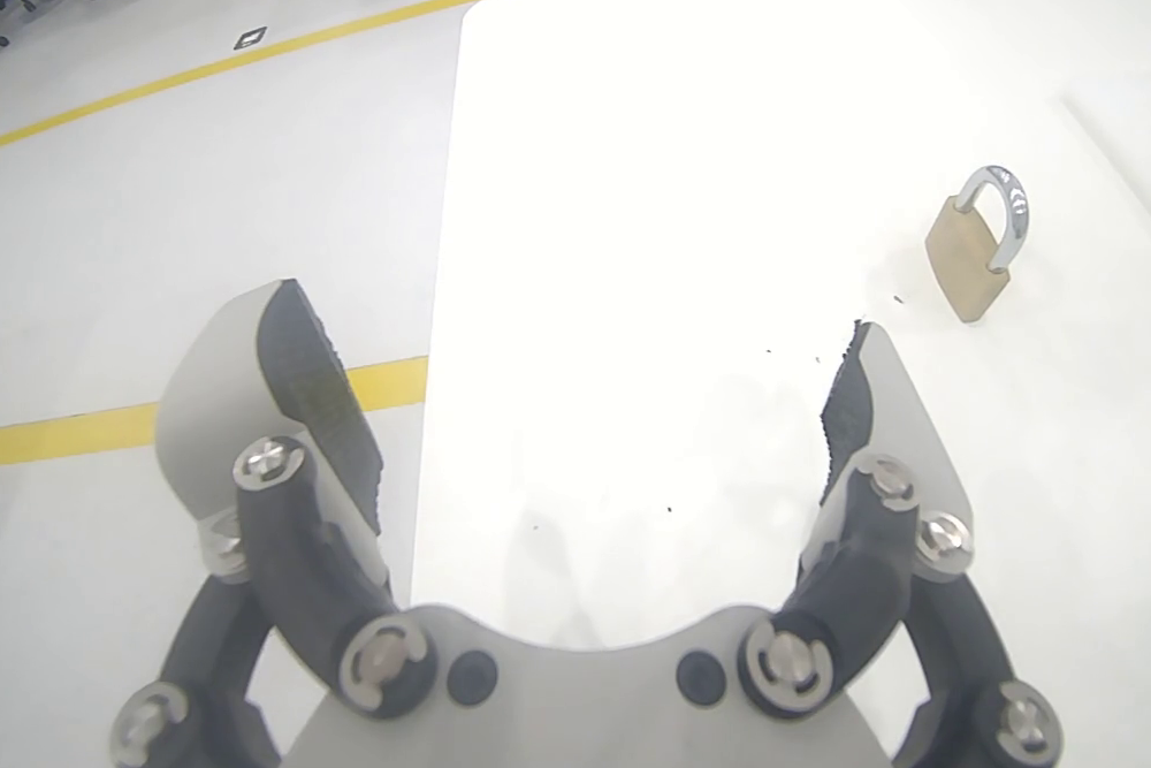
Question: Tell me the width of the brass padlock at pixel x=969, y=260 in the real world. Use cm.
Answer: 3.6 cm

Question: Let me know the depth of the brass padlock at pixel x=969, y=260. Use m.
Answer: 0.216 m

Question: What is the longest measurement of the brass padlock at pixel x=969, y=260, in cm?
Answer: 5.6 cm

